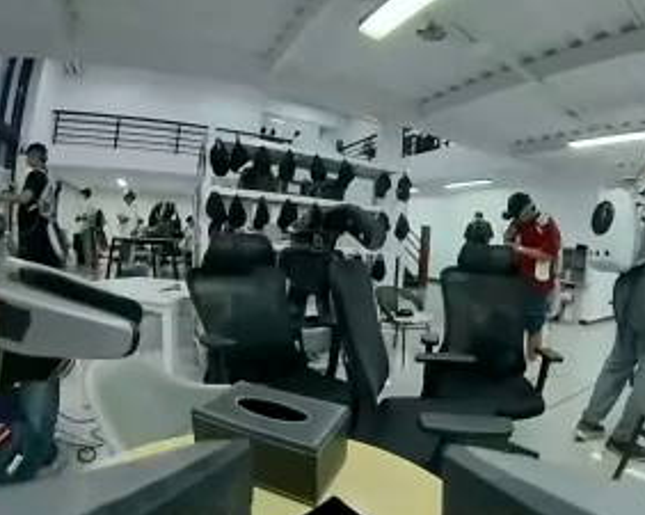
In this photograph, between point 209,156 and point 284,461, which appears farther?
point 209,156

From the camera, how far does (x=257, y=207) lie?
9.090 ft

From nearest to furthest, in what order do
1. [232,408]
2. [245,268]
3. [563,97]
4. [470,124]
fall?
[232,408], [245,268], [563,97], [470,124]

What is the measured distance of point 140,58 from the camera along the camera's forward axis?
3.148 metres

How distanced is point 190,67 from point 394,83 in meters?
2.146

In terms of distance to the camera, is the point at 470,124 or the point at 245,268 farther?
the point at 470,124

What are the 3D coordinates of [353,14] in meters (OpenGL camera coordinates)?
(0.212, 1.883, -2.376)

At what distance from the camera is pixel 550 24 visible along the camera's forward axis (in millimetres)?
2040

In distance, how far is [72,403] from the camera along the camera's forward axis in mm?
1861

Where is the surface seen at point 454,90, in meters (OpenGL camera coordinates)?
(1.421, 1.862, -3.454)

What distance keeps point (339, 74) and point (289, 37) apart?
89.6 cm

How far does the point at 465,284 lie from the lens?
5.864ft

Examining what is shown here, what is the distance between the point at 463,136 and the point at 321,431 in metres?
4.620

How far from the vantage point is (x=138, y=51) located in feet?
9.884

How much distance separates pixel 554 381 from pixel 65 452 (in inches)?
139.46

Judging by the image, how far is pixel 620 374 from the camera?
1.510 meters

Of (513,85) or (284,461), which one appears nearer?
(284,461)

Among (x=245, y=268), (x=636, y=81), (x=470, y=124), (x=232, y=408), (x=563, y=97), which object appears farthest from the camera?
(x=470, y=124)

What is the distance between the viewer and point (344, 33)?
2651mm

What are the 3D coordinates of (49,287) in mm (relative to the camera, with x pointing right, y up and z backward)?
(-197, -19, -215)

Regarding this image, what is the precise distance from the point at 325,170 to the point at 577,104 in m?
2.922

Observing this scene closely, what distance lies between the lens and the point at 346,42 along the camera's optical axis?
2795 millimetres

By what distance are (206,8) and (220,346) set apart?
2.747 m
